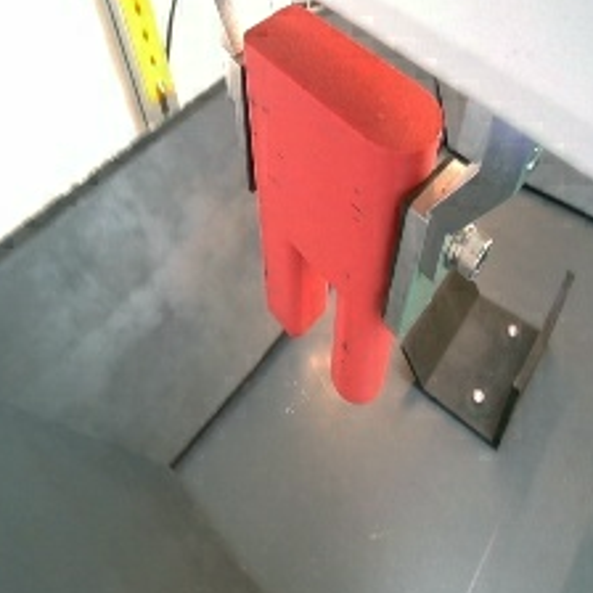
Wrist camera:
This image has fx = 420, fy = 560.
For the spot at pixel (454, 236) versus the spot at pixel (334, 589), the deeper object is the spot at pixel (334, 589).
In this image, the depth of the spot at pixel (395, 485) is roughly 36 cm.
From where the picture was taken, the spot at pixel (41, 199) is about 45 cm away.
